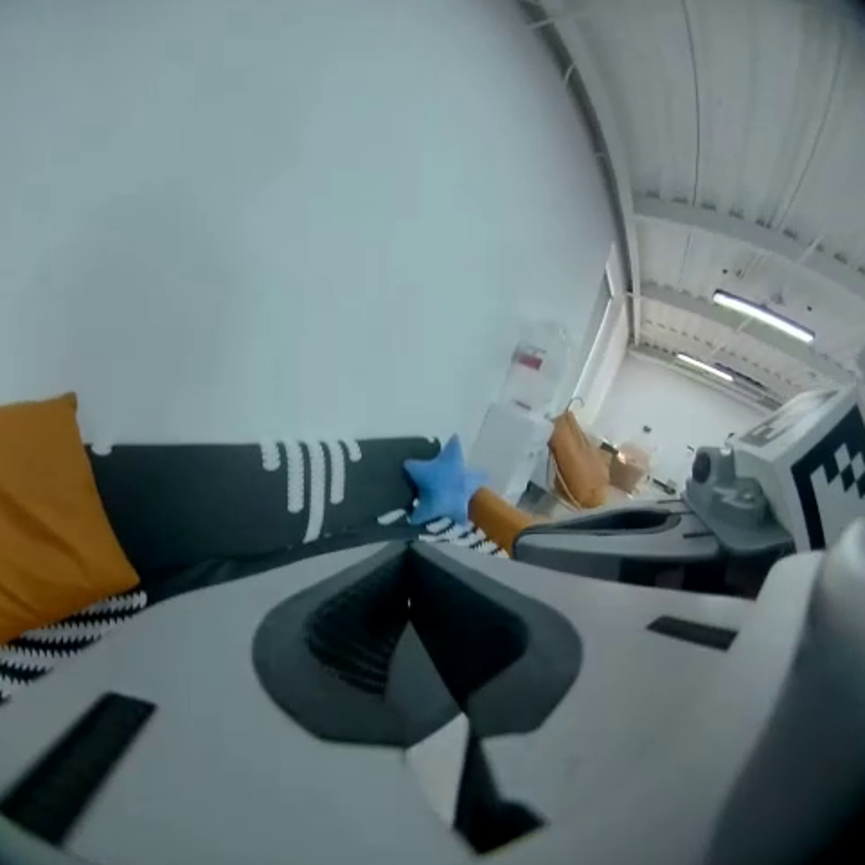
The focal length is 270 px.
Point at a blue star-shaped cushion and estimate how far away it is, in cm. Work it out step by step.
Location: (445, 486)
Opposite edges: (444, 447), (449, 517)
Size in pixels = sqrt((449 - 444)^2 + (517 - 447)^2) = 70 px
Actual size: about 26.3 cm
Distance = focal length * actual size / size in pixels = 270 * 26.3 / 70 = 101.4 cm
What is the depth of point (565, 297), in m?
1.497
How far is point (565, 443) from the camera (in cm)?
139.2
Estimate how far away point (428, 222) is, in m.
0.698
